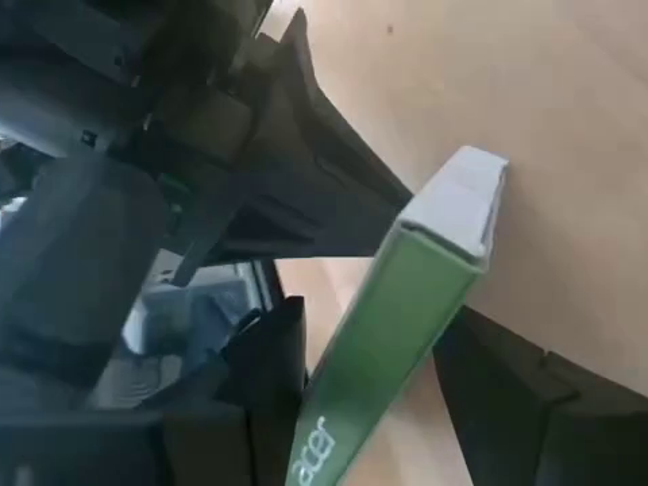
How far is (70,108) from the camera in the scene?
10.3 cm

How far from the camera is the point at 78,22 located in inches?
3.70

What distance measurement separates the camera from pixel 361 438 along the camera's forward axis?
0.264ft

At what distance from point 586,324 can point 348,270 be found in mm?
105

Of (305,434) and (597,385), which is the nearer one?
(597,385)

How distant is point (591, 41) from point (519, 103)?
24 mm

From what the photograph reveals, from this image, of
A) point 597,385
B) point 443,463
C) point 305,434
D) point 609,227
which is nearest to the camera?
point 597,385

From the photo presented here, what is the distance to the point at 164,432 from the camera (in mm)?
34

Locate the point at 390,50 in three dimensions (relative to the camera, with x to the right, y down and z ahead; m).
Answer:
(0.028, -0.082, 0.185)

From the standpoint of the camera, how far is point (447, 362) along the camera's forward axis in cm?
9.4

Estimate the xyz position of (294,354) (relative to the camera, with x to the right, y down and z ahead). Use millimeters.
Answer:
(-5, 18, 73)

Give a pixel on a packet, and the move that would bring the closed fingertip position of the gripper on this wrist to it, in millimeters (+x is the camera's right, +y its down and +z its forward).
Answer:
(411, 297), offset (1, -10, -40)

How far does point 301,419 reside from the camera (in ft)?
0.276

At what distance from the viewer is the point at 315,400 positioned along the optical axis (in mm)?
82

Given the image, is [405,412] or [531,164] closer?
[531,164]

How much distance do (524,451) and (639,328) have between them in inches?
2.33

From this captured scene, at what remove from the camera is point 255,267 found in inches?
10.75

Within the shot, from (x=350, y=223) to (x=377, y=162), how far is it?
0.022 meters
